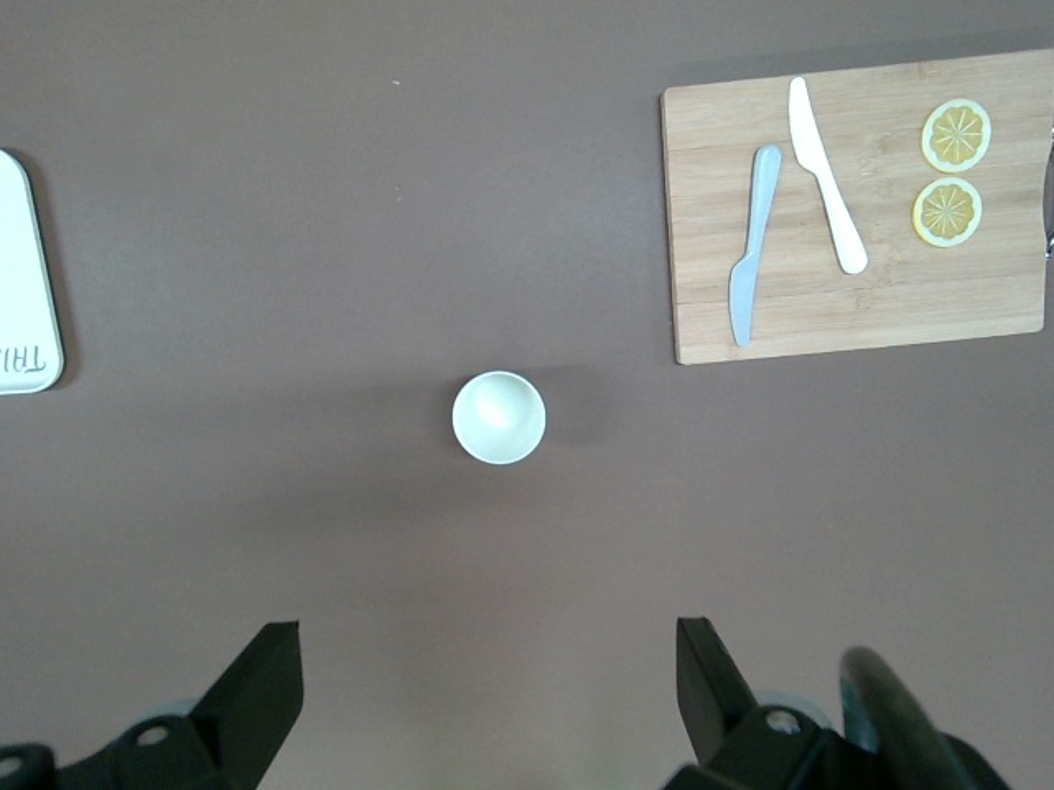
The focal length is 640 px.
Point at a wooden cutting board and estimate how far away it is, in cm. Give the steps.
Pixel: (919, 292)
Edges: (853, 70), (878, 346)
Size in pixels = √((878 − 853)² + (346 − 70)²) = 277 px
True size ≈ 24.1 cm
Distance = focal length × true size / size in pixels = 640 × 24.1 / 277 = 55.7 cm
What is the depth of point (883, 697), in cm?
10.6
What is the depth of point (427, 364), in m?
0.595
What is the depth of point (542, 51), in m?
0.550
